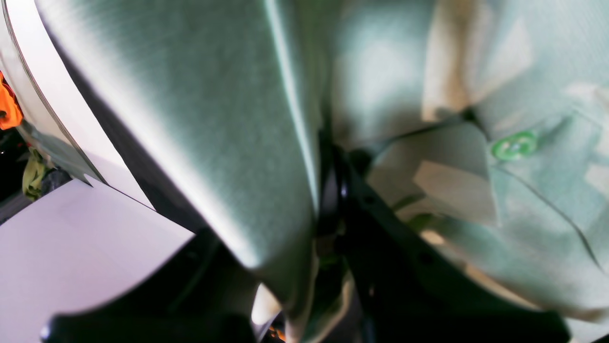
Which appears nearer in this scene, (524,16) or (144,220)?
(524,16)

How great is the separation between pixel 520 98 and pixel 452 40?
0.034 m

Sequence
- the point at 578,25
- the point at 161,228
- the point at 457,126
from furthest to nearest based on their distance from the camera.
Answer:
the point at 161,228
the point at 457,126
the point at 578,25

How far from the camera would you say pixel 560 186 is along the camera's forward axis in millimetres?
104

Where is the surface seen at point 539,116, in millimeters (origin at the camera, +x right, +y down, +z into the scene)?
(86, -22, 96)

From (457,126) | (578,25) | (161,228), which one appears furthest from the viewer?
(161,228)

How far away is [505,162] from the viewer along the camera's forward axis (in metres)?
0.110

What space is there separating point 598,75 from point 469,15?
0.148ft

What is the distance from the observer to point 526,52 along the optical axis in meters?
0.087

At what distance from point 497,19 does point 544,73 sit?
2.5 centimetres

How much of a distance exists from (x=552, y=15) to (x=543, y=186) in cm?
6.5

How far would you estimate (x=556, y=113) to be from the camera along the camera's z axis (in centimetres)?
9.2

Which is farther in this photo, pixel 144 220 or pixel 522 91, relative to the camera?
pixel 144 220

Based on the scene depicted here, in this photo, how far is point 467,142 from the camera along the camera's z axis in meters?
0.115

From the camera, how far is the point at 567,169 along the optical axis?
10.0 centimetres

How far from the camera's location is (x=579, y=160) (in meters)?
0.096

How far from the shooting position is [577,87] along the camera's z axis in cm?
8.6

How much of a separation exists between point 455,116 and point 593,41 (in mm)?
45

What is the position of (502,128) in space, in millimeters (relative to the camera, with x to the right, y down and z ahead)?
(79, -19, 105)

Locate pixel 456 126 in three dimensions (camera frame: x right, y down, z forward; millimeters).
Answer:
(65, -21, 114)

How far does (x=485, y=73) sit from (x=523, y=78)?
0.012 meters

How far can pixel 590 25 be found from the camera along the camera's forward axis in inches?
3.01

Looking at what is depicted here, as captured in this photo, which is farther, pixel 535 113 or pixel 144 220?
pixel 144 220
